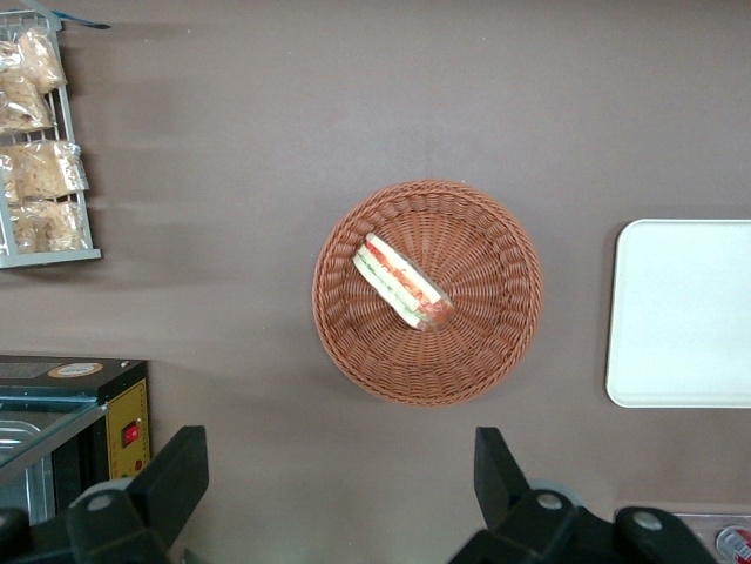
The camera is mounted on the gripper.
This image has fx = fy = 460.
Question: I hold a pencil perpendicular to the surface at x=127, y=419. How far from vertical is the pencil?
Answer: 89°.

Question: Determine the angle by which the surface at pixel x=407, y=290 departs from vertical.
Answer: 45°.

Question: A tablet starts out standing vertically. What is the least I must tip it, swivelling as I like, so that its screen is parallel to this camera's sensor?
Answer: 83°.

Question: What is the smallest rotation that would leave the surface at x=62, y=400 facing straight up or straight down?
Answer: 21°.

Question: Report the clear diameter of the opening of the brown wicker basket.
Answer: 28 cm.

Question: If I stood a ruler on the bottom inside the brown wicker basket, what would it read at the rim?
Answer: 5 cm.

